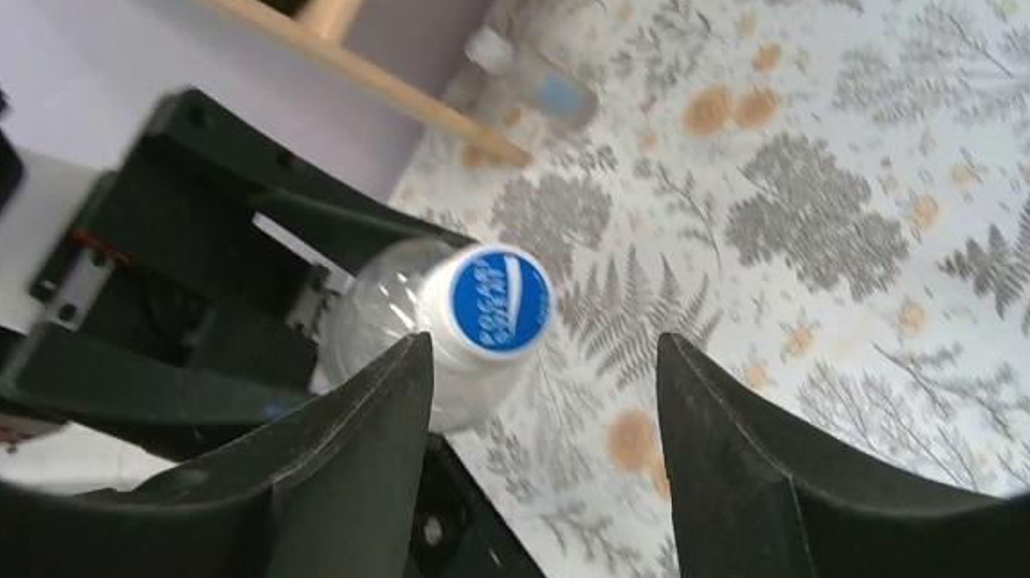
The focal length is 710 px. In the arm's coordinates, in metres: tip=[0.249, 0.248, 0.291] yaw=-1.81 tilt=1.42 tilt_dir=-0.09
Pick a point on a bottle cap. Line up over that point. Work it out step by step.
Bottle cap: at (487, 298)
Spot straight below the gripper: (969, 503)
Error right in the image ≈ -0.024 m
Error up in the image ≈ 0.021 m
Image right, in the arm's axes = (cos(yaw), sin(yaw)) = (cos(-1.81), sin(-1.81)) = (-0.237, -0.972)
Image up, in the arm's axes = (-sin(yaw), cos(yaw)) = (0.972, -0.237)
Move = error right × image right + error up × image up = -0.024 × (-0.237, -0.972) + 0.021 × (0.972, -0.237) = (0.026, 0.018) m
Goal = tip + move = (0.249, 0.248) + (0.026, 0.018) = (0.275, 0.266) m
Length of the move = √(0.026² + 0.018²) = 0.032 m
Lined up before moving (within 0.02 m)? 0.032 ≥ 0.02, so no
